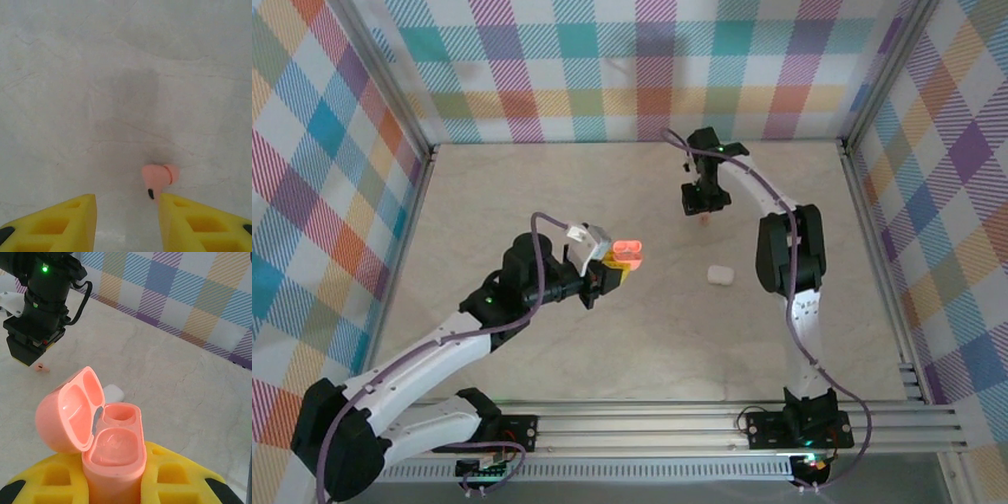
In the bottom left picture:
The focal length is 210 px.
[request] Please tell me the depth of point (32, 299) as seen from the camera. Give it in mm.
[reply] ~281 mm
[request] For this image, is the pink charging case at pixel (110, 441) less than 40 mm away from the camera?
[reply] No
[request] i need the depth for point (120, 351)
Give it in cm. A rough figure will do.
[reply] ~54 cm
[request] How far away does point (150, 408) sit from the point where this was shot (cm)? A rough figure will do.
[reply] ~42 cm
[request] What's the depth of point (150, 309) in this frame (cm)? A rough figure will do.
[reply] ~74 cm
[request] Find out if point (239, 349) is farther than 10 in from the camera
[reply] Yes
